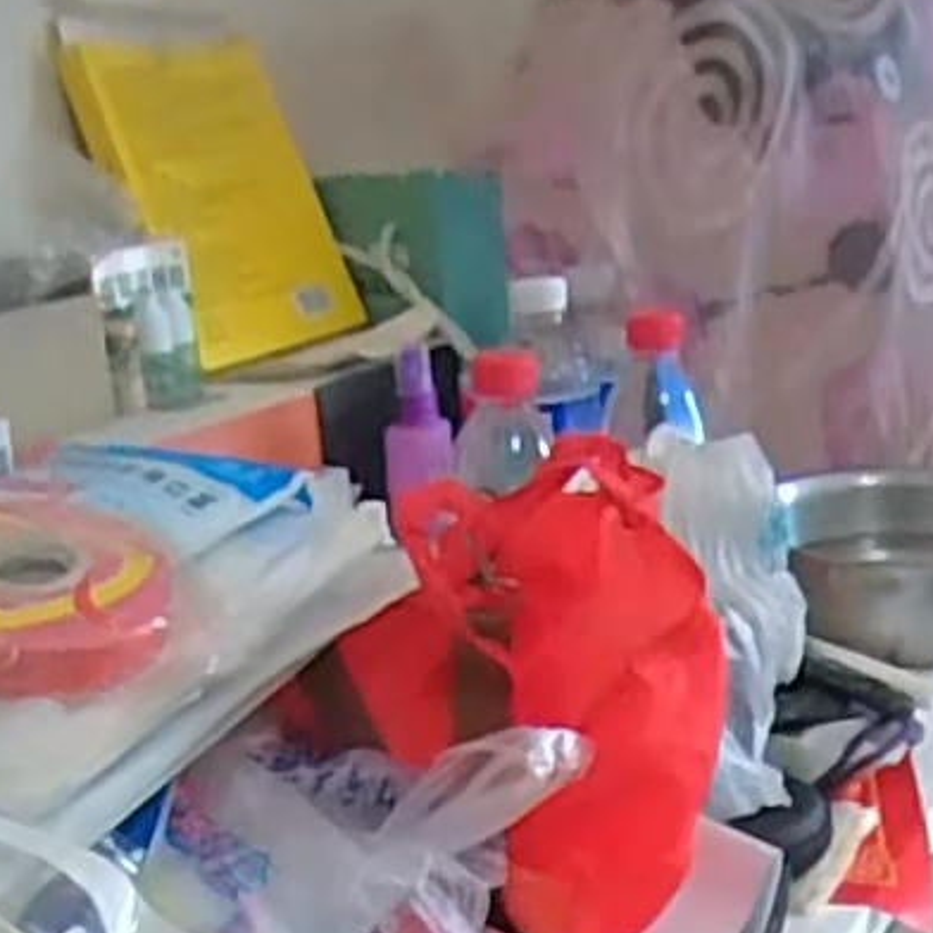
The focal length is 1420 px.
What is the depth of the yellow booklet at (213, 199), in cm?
81.9
